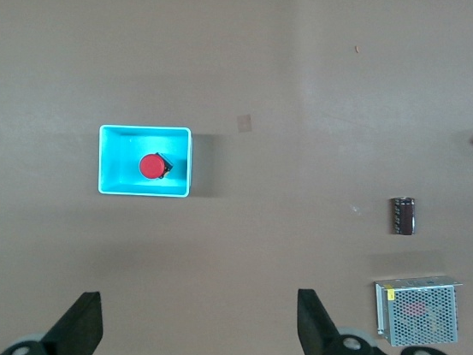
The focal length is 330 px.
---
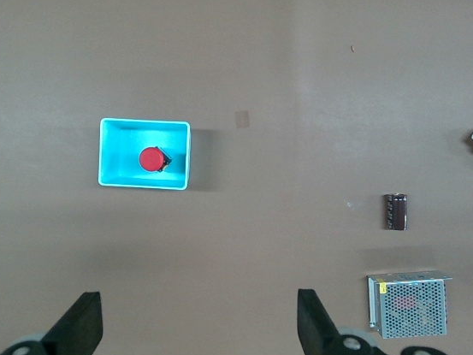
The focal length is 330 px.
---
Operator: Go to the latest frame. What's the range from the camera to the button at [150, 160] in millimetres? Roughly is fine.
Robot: about 513 mm
